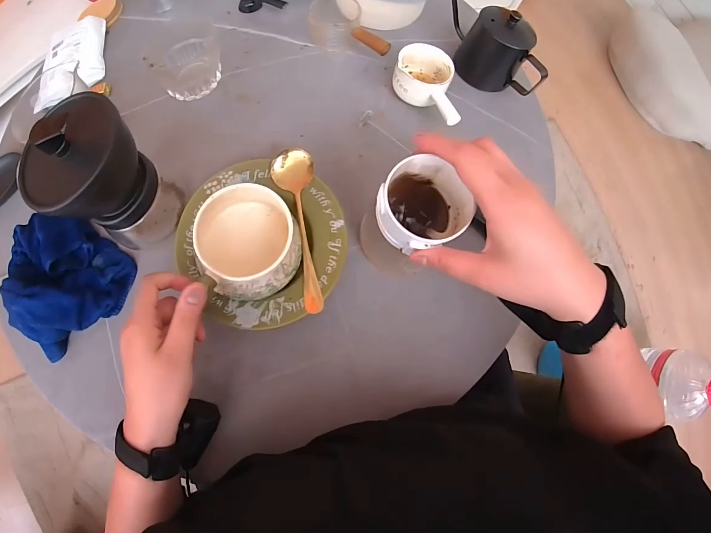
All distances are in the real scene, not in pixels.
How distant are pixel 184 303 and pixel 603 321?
294 mm

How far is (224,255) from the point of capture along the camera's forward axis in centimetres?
32.2

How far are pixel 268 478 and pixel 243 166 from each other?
0.31 m

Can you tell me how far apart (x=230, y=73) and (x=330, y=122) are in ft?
0.47

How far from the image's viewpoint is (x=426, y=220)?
296 millimetres

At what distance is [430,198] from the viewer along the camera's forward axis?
30.0 cm

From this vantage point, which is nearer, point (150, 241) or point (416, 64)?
point (150, 241)

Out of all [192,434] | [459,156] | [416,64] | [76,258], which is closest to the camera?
[459,156]

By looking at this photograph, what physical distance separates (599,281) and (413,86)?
27.0cm

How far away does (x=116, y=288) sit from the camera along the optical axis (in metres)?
0.33

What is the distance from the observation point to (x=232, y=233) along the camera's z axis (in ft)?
1.08

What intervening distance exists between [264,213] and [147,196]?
0.368 feet

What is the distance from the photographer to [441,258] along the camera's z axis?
249mm

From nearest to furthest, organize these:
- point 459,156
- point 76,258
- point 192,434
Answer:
point 459,156 → point 192,434 → point 76,258

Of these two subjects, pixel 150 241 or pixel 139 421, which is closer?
pixel 139 421

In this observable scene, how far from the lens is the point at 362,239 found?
0.37 meters

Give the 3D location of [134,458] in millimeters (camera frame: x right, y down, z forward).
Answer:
(-167, 143, 223)

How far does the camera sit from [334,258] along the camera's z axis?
13.53 inches

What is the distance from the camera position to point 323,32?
40.4 centimetres

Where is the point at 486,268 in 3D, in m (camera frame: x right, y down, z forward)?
(0.082, 0.000, 0.228)

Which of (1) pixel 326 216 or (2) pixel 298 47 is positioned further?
(2) pixel 298 47

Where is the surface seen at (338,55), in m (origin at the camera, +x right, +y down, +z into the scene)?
(-0.018, -0.259, 0.411)

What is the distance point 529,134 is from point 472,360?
0.922 ft
